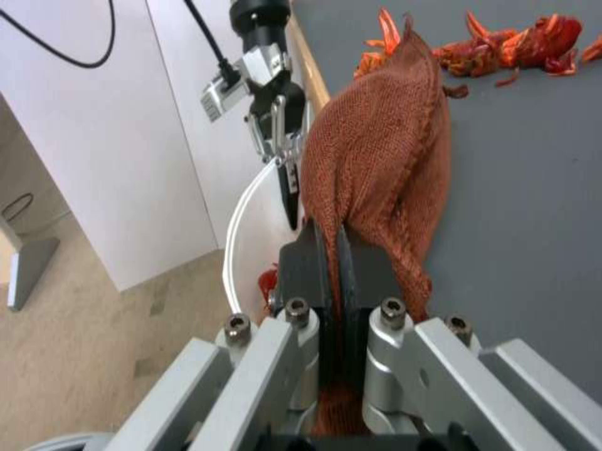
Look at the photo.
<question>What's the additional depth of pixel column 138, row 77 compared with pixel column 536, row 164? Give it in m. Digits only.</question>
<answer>0.686</answer>
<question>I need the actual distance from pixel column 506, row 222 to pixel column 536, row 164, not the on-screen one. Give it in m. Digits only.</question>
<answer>0.053</answer>
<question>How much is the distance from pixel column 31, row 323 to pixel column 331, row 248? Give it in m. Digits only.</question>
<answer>1.468</answer>
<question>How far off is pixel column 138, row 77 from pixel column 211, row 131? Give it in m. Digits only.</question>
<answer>0.234</answer>
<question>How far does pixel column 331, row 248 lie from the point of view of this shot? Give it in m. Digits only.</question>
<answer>0.119</answer>
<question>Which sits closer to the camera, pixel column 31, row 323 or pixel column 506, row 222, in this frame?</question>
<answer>pixel column 506, row 222</answer>
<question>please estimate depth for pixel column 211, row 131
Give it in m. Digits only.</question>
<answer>1.011</answer>
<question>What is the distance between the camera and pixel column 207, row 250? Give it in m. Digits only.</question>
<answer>1.232</answer>
